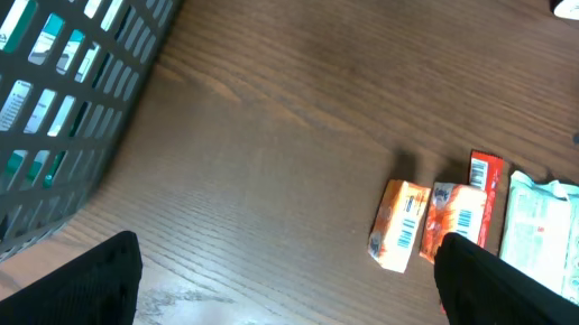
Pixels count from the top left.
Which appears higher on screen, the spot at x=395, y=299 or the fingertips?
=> The fingertips
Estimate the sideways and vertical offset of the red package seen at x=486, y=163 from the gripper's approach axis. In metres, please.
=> 0.200 metres right, 0.121 metres down
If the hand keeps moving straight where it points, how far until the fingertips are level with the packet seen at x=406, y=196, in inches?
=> 7.1 inches
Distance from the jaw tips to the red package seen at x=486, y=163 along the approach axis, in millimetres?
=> 236 millimetres
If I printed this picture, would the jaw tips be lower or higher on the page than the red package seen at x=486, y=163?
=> Lower
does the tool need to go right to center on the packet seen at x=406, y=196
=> Yes
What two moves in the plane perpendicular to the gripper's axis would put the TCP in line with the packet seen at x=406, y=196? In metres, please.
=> 0.103 metres right, 0.119 metres down
